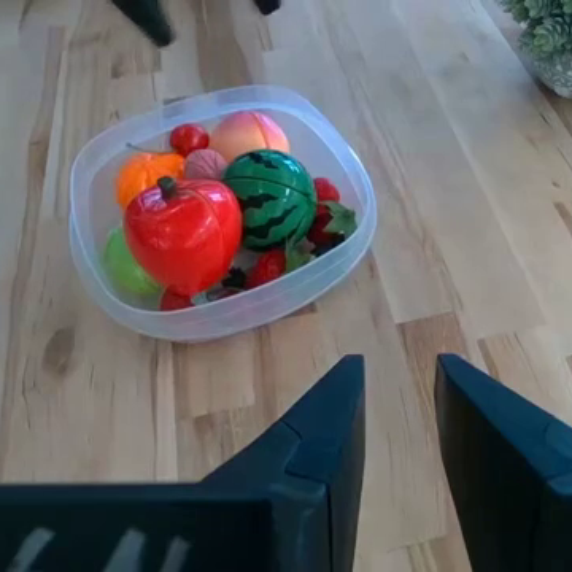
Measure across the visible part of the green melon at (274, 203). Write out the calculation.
Actual size ≈ 5.6 cm
Opposite edges: (259, 151), (286, 242)
Apparent size = √((286 - 259)² + (242 - 151)²) = 95 px
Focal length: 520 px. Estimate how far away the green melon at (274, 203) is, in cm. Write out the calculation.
Depth = focal length × actual size / apparent size = 520 × 5.6 / 95 = 30.7 cm
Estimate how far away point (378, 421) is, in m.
0.28
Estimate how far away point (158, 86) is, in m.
0.44
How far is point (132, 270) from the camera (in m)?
0.28
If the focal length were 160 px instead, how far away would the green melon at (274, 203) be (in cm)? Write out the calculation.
Depth = focal length × actual size / apparent size = 160 × 5.6 / 95 = 9.4 cm
